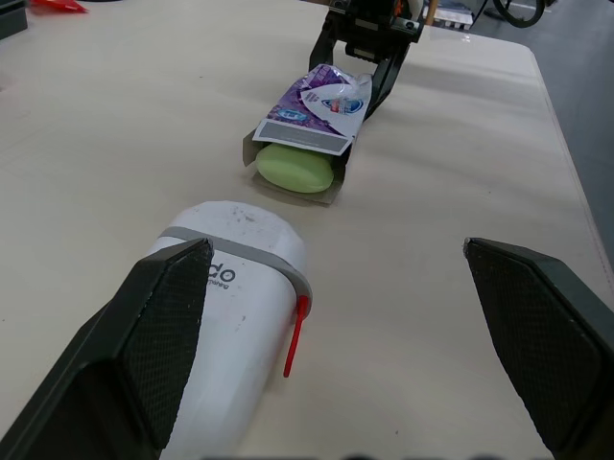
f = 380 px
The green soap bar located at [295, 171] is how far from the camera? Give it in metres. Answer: ~0.245 metres
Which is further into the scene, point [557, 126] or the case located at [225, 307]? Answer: point [557, 126]
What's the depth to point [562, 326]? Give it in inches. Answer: ~2.6 inches
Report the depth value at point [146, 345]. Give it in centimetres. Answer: ~6.3 centimetres
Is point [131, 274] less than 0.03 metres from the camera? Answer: no
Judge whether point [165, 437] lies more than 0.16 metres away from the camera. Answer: no
